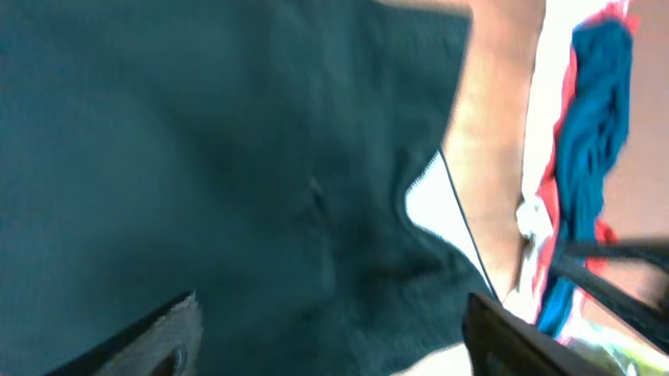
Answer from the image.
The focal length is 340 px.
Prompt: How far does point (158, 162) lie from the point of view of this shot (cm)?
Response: Close to 17.1 cm.

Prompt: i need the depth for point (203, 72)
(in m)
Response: It's about 0.175 m away.

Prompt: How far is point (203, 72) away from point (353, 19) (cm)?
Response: Around 11.5 cm, point to point.

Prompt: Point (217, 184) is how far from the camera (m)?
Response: I'd estimate 0.193 m.

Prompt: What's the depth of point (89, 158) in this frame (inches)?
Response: It's roughly 6.0 in from the lens.

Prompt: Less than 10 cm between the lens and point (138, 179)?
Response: no

